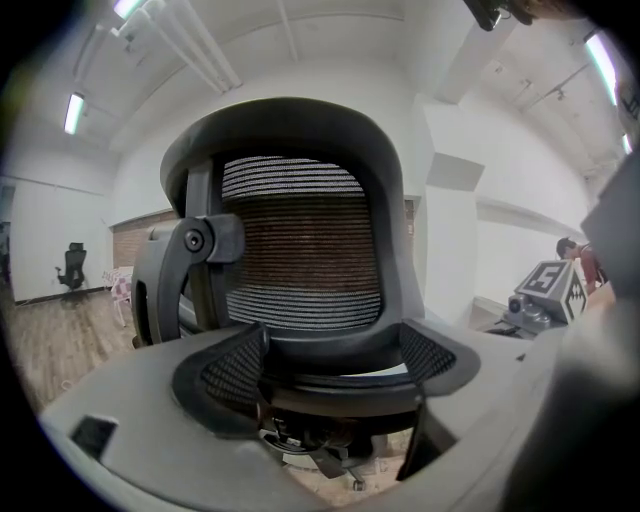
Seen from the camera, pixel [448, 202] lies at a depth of 30 in.
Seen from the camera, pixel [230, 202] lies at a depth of 3 in.
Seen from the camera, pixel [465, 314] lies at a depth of 30 in.
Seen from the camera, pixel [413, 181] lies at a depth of 32 in.
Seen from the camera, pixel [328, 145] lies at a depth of 3 in.
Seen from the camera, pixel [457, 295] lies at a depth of 30 in.
